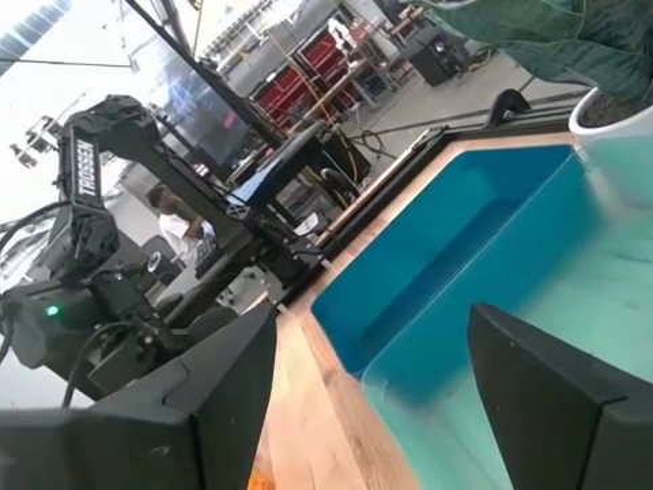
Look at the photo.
**I need to know: is point 21,51 nearer the camera than point 328,419 is? True or false?**
False

**Any idea how far point 448,370 is from point 344,395? Answer in mm. No need to be exact.**
135

**distance from point 622,425 to point 309,282? Answer in mm. No need to be exact.**
739

**Point 497,264 — depth? Answer in mm. No need to be exact.**
337

**Looking at this photo, is point 344,395 farther from the camera than point 448,370? True or false?**
True

**What's the straight distance from point 328,419 over to point 21,51? Answer in mm. No need to be exact.**
4194

**Next: point 309,282 or point 622,425, which is closer to the camera?**
point 622,425

